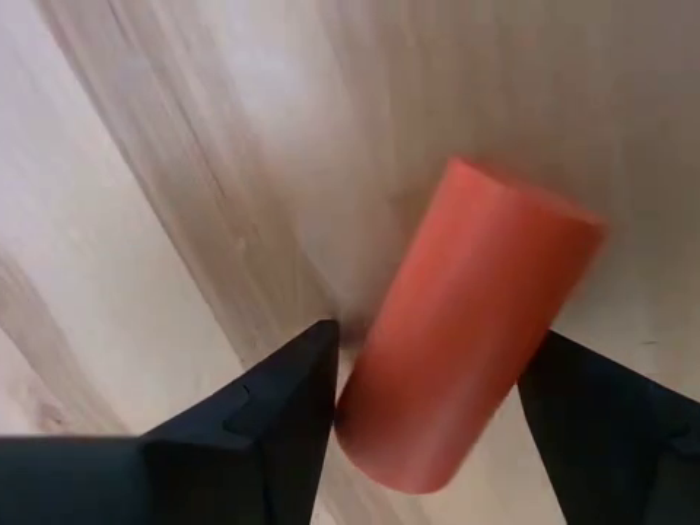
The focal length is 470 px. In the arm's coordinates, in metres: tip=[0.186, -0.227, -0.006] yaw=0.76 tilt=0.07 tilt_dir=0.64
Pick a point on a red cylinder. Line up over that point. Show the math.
Red cylinder: pixel (465, 321)
Where the gripper would land: (425, 349)
Error right in the picture ≈ 0.002 m
Error up in the picture ≈ 0.021 m
Picture right, in the arm's axes = (cos(yaw), sin(yaw)) = (cos(0.76), sin(0.76)) = (0.725, 0.689)
Picture up, in the arm's axes = (-sin(yaw), cos(yaw)) = (-0.689, 0.725)
Move = error right × picture right + error up × picture up = 0.002 × (0.725, 0.689) + 0.021 × (-0.689, 0.725) = (-0.013, 0.017) m
New position = tip + move = (0.186, -0.227) + (-0.013, 0.017) = (0.173, -0.210) m
Distance to move = √((-0.013)² + 0.017²) = 0.021 m
Lined up before the move (within 0.02 m)? 0.021 ≥ 0.02, so no
